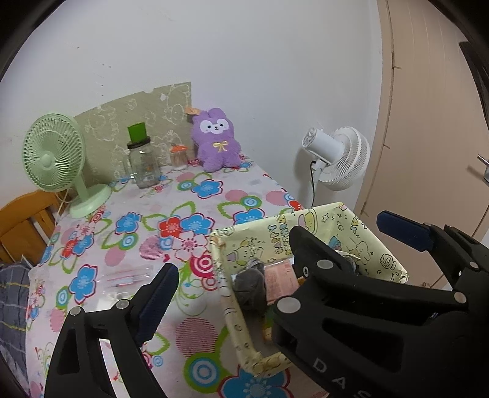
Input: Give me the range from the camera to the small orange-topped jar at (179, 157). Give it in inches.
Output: 21.5 inches.
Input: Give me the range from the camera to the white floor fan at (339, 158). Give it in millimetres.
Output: 653 millimetres.
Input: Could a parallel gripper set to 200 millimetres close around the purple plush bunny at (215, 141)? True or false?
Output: True.
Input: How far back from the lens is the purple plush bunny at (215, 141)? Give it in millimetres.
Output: 520 millimetres.
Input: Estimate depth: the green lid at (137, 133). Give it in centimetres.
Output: 40.8 centimetres.
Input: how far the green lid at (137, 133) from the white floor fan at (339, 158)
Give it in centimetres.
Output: 70.2 centimetres.
